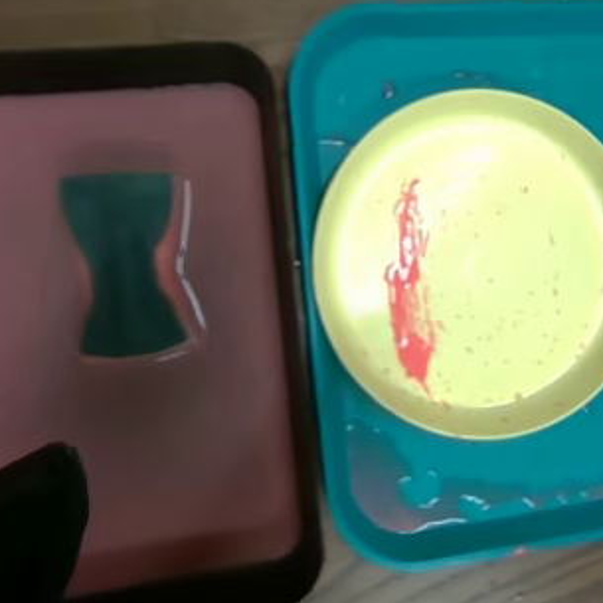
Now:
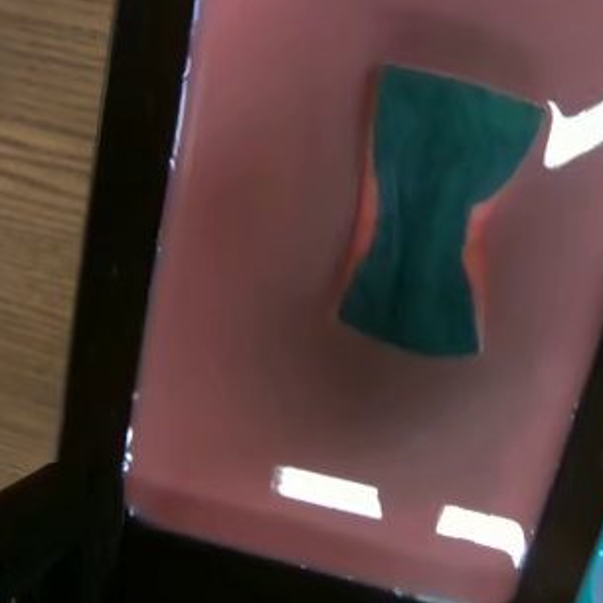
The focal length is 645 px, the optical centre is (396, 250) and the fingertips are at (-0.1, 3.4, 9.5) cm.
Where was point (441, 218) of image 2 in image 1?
[130, 261]
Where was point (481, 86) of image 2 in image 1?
[126, 171]
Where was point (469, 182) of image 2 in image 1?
[137, 232]
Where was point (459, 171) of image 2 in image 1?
[124, 226]
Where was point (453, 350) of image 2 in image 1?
[169, 343]
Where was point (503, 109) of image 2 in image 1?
[145, 181]
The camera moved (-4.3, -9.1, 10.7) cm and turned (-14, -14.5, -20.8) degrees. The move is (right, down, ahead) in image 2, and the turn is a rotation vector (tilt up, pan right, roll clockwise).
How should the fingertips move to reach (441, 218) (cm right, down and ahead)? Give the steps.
In image 1: (130, 261)
Lens distortion: small
Corrected for the turn = (130, 261) rotated by (14, 14.5, 20.8) degrees = (338, 43)
Parallax in y = 43 - 218 = -175 px
Pixels from centre = 43 - 250 = -207 px
Depth = (focal length * move down - pixels from centre * move ahead) / parallax = (645 * (-9.1) - (-207) * 10.7) / (-175) = (-5869.5 - (-2214.9)) / (-175) = -3654.6 / (-175) = 20.9 cm
Right of the camera = (x - centre x) * depth / focal length = (441 - 396) * 20.9 / 645 = 1.5 cm
Down from the camera = (y - centre y) * depth / focal length = (218 - 250) * 20.9 / 645 = -1.0 cm
From the fingertips = (right, down, depth) - fingertips = (1.5, -1.0, 20.9) - (-0.1, 3.4, 9.5) = (1.6, -4.4, 11.4) cm
Is that point where the fingertips would close? no
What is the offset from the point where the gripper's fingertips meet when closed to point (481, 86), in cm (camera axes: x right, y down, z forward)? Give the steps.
In image 1: (126, 171)
Lens distortion: small
Corrected for the turn = (126, 171) rotated by (14, 14.5, 20.8) degrees = (361, -49)
Parallax in y = -49 - 86 = -135 px
Pixels from centre = -49 - 250 = -299 px
Depth = (focal length * move down - pixels from centre * move ahead) / parallax = (645 * (-9.1) - (-299) * 10.7) / (-135) = (-5869.5 - (-3199.3)) / (-135) = -2670.2 / (-135) = 19.8 cm
Right of the camera = (x - centre x) * depth / focal length = (481 - 396) * 19.8 / 645 = 2.6 cm
Down from the camera = (y - centre y) * depth / focal length = (86 - 250) * 19.8 / 645 = -5.0 cm
From the fingertips = (right, down, depth) - fingertips = (2.6, -5.0, 19.8) - (-0.1, 3.4, 9.5) = (2.7, -8.4, 10.3) cm
Is that point where the fingertips would close? no
